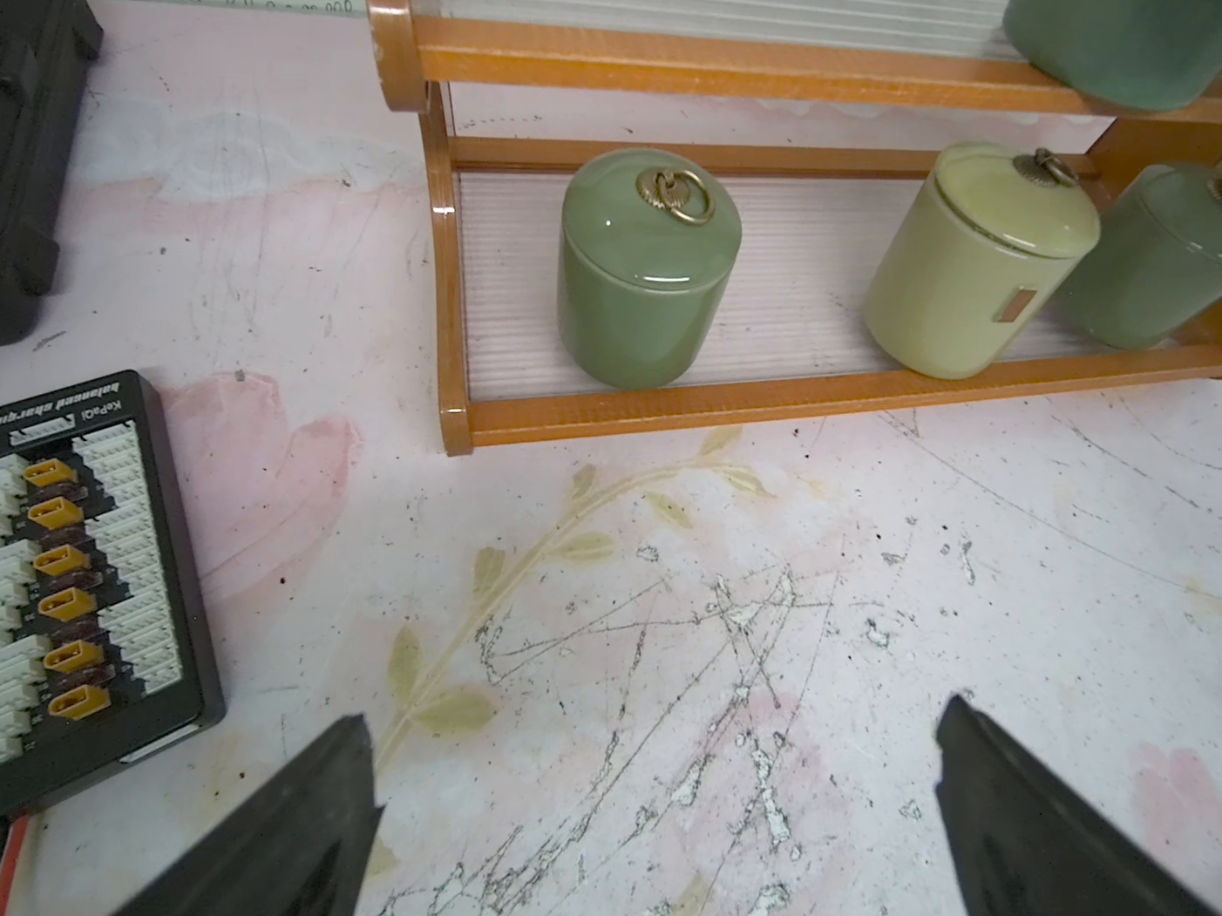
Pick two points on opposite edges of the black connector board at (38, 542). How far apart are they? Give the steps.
True size ~ 14.3 cm
Edge pixels: (9, 404), (89, 784)
Apparent size = sqrt((89 - 9)**2 + (784 - 404)**2) = 388 px
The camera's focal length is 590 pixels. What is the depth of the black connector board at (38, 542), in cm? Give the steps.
Distance from the camera = focal length * true size / apparent size = 590 * 14.3 / 388 = 21.7 cm
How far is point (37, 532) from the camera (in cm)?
21.7
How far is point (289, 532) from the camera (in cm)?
24.7
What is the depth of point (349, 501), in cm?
25.7
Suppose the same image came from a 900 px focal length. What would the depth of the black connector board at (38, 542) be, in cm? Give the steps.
Distance from the camera = focal length * true size / apparent size = 900 * 14.3 / 388 = 33.2 cm
